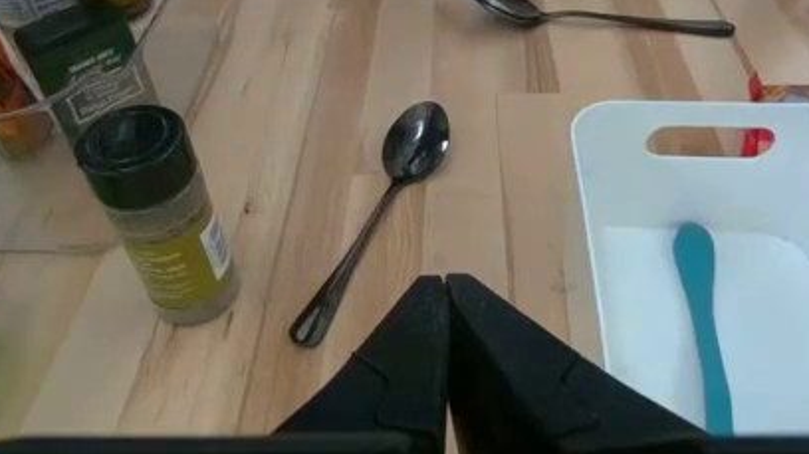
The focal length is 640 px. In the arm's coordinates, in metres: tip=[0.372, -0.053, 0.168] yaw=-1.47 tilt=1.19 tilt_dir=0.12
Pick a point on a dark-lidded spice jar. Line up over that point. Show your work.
Dark-lidded spice jar: pixel (135, 153)
Where the gripper would land: below the picture
Error right in the picture ~ -0.116 m
Error up in the picture ~ 0.127 m
Picture right, in the arm's axes = (cos(yaw), sin(yaw)) = (cos(-1.47), sin(-1.47)) = (0.101, -0.995)
Picture up, in the arm's axes = (-sin(yaw), cos(yaw)) = (0.995, 0.101)
Move = error right * picture right + error up * picture up = -0.116 * (0.101, -0.995) + 0.127 * (0.995, 0.101) = (0.115, 0.128) m
New position = tip + move = (0.372, -0.053) + (0.115, 0.128) = (0.487, 0.075) m
Distance to move = sqrt(0.115**2 + 0.128**2) = 0.172 m
Lined up already (within 0.02 m)? 0.172 >= 0.02, so no
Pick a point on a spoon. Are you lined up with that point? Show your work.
Spoon: pixel (417, 141)
Where the gripper would land: below the picture
Error right in the picture ~ -0.006 m
Error up in the picture ~ 0.231 m
Picture right, in the arm's axes = (cos(yaw), sin(yaw)) = (cos(-1.47), sin(-1.47)) = (0.101, -0.995)
Picture up, in the arm's axes = (-sin(yaw), cos(yaw)) = (0.995, 0.101)
Move = error right * picture right + error up * picture up = -0.006 * (0.101, -0.995) + 0.231 * (0.995, 0.101) = (0.229, 0.029) m
New position = tip + move = (0.372, -0.053) + (0.229, 0.029) = (0.601, -0.024) m
Distance to move = sqrt(0.229**2 + 0.029**2) = 0.231 m
Lined up (within 0.02 m)? 0.231 >= 0.02, so no
